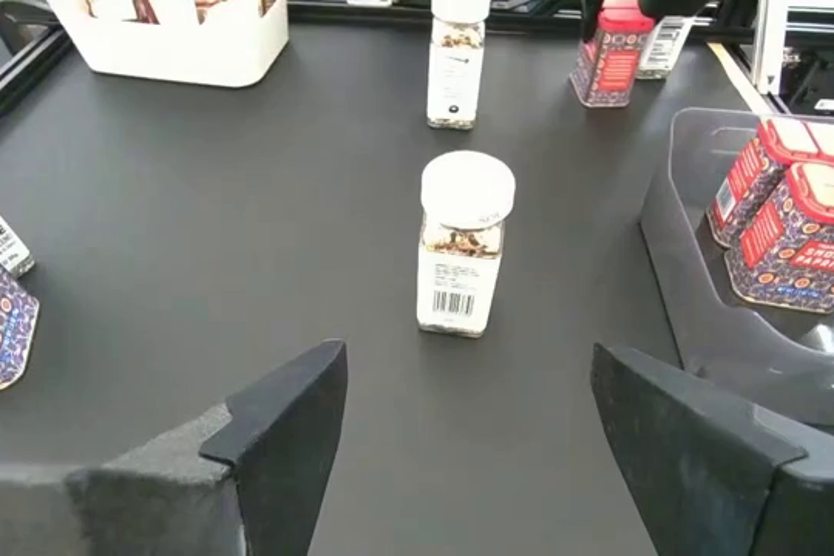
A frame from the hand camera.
I'm about to grab the white-lidded jar located at (464, 244). How wide is it? Tell me briefly. -> Side to side, the width of the white-lidded jar located at (464, 244) is about 42mm.
How far away from the viewer does the white-lidded jar located at (464, 244) sit? Tell me briefly. -> The distance between the lens and the white-lidded jar located at (464, 244) is 247mm.
